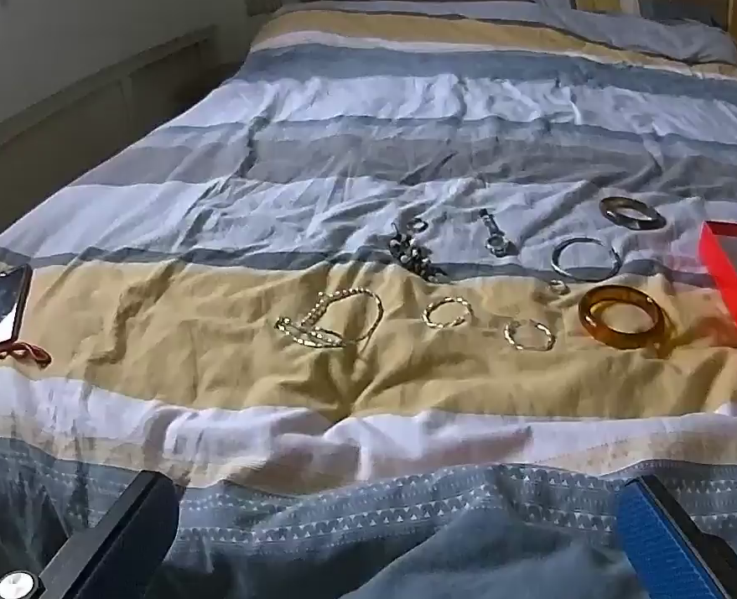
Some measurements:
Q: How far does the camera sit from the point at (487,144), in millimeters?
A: About 734 mm.
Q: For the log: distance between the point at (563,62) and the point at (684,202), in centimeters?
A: About 84.0 cm.
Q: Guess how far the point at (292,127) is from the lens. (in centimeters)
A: About 86.5 cm.
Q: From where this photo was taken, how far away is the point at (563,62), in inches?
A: About 48.0 in.
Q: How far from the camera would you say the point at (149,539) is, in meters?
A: About 0.089 m.
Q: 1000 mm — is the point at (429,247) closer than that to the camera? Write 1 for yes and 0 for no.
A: 1
